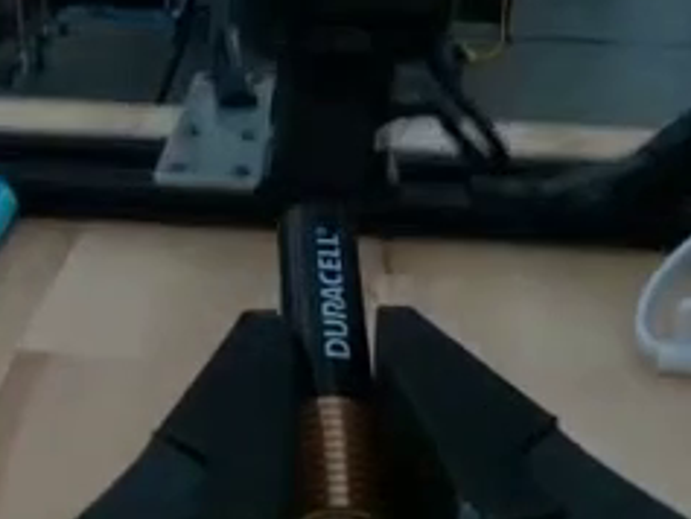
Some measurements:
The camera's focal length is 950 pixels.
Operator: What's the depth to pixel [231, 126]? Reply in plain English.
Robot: Looks like 496 mm.
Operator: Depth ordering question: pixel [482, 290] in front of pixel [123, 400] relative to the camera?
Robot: No
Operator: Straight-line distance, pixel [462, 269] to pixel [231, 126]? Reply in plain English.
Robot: The distance is about 152 mm.
